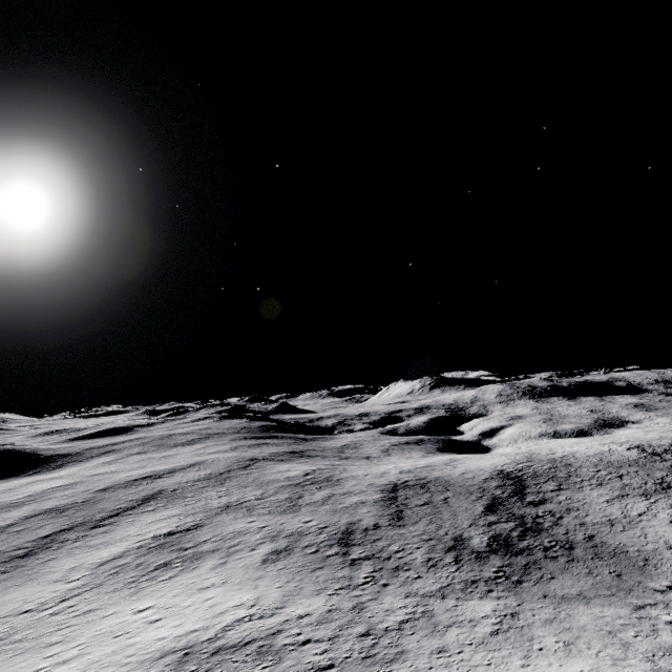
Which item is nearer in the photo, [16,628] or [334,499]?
[16,628]

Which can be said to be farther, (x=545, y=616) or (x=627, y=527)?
(x=627, y=527)

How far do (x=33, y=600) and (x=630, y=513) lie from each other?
208 ft

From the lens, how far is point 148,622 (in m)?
24.3

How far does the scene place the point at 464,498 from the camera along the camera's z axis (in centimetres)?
4644

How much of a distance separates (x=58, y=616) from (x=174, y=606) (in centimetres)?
1124

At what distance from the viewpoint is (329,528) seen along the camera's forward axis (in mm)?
39656

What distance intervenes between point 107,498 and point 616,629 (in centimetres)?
7478

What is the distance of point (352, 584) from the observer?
2778 centimetres

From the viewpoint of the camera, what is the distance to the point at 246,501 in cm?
5266

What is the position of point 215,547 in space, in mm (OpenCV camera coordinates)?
(-13463, 23692, 37625)

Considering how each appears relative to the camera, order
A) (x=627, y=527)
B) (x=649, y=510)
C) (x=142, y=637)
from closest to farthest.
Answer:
(x=142, y=637), (x=627, y=527), (x=649, y=510)

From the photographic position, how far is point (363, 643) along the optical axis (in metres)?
20.0

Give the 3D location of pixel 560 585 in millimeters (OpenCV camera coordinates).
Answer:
(18056, 20085, 27062)

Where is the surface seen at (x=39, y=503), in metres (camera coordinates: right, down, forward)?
(-57.71, 32.59, 65.38)

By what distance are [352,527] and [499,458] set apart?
42636 mm

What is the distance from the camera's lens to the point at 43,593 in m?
33.3

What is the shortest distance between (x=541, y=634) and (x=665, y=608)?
11152 mm

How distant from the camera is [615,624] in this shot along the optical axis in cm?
2222

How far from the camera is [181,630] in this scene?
2242cm

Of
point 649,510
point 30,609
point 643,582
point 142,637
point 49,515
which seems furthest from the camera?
point 49,515

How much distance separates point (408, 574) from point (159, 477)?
64397mm

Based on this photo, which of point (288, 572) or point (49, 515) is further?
point (49, 515)
